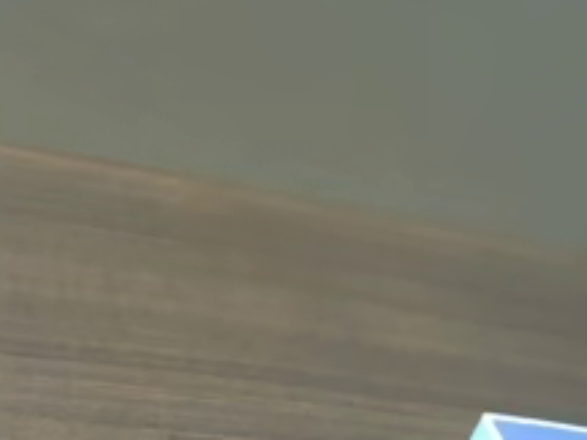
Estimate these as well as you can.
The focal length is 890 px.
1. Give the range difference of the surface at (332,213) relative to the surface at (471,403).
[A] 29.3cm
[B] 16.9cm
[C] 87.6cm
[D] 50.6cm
B
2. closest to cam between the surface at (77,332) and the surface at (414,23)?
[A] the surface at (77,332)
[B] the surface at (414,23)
A
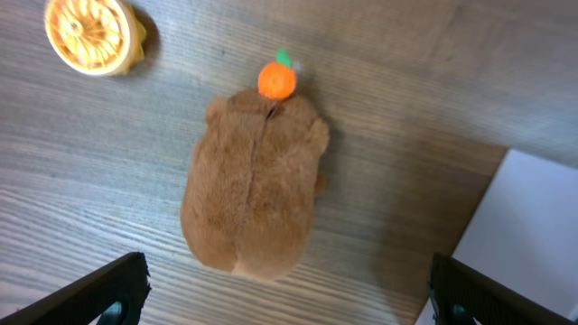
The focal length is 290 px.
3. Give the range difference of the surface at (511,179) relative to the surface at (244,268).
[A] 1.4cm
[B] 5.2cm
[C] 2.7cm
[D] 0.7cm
B
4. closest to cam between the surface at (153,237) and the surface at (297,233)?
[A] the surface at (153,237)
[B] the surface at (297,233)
B
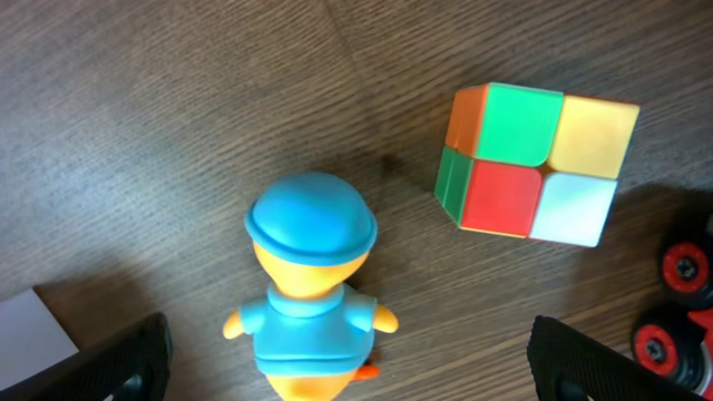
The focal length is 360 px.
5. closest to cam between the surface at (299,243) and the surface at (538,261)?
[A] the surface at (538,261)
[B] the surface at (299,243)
B
